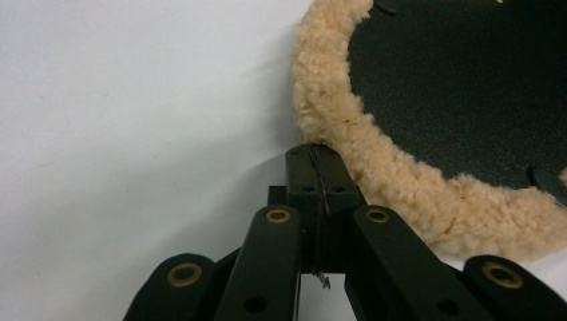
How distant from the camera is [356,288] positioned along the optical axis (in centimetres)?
7.3

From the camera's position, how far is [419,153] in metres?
0.117

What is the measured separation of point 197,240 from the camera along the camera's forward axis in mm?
134

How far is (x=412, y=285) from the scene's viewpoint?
5.1cm

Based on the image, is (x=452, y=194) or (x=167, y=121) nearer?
(x=452, y=194)

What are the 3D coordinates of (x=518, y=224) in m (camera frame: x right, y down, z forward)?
(0.083, 0.022, 0.101)

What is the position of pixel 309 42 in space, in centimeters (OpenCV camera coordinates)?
(1.1, -5.2, 12.7)

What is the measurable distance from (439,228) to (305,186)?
0.175ft

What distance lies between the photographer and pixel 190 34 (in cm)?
17.9

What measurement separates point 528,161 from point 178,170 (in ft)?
0.520

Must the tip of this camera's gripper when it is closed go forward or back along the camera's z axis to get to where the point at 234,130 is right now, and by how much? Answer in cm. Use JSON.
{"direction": "forward", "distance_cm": 4.3}

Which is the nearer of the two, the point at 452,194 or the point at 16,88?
the point at 452,194

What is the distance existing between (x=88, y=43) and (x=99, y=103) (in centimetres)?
4.5

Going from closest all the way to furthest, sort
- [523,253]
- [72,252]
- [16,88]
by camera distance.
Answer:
[523,253]
[72,252]
[16,88]

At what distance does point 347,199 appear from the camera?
0.078 meters

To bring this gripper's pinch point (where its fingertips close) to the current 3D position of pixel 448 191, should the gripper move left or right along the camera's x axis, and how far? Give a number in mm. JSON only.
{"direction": "right", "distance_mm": 51}

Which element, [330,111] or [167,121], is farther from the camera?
[167,121]

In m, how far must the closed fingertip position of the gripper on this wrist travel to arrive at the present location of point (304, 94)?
0.029

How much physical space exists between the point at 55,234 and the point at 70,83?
84mm

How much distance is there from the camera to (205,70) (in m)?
0.169

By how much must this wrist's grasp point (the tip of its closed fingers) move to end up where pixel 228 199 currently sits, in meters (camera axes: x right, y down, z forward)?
(-0.037, 0.017, 0.030)

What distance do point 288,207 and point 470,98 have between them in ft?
0.378

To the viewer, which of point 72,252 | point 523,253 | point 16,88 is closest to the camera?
point 523,253

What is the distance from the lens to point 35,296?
123mm

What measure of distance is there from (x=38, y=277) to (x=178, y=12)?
161 mm

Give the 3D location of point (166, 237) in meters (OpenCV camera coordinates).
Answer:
(-0.054, 0.035, 0.134)

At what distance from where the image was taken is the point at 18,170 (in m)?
0.140
